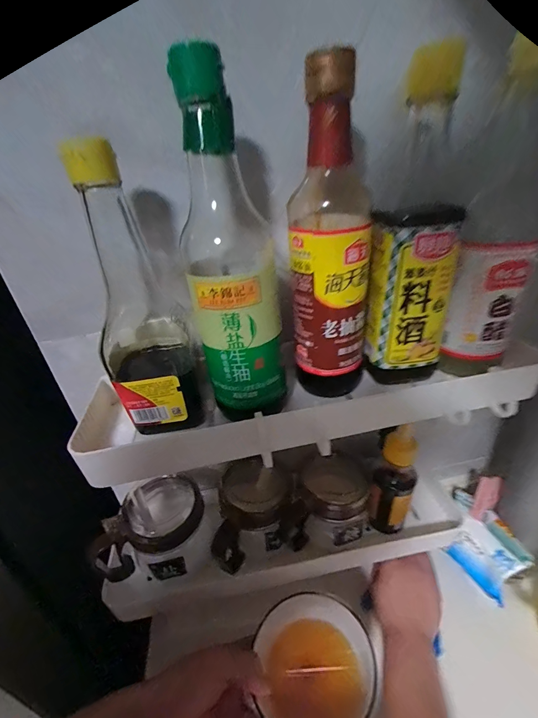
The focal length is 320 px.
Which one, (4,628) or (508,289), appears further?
(4,628)

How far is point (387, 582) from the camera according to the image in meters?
0.379

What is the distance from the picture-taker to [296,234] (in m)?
0.238

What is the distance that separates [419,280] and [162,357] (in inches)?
9.89

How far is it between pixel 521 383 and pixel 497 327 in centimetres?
5.1

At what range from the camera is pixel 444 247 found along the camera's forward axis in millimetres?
241

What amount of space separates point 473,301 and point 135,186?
11.47 inches

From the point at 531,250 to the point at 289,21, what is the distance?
269 mm

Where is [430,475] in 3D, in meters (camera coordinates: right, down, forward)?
(0.240, 0.173, 0.484)

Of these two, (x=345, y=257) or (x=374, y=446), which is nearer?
(x=345, y=257)

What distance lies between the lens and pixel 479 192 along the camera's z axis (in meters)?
0.251

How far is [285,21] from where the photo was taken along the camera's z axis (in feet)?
0.875

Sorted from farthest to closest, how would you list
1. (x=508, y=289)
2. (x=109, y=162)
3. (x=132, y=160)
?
(x=508, y=289) > (x=132, y=160) > (x=109, y=162)

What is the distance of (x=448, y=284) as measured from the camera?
10.03 inches

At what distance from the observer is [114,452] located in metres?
0.233

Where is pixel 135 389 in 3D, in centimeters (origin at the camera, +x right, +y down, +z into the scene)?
(-10.2, 2.3, 24.9)

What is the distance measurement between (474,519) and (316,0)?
575mm

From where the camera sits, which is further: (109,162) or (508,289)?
(508,289)

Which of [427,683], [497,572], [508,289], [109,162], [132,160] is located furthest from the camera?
[497,572]

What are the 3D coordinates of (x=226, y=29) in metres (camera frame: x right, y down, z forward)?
(-0.031, -0.236, 0.233)

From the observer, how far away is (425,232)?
0.234m

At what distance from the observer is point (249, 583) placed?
1.074ft

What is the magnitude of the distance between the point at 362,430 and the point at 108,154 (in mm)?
262
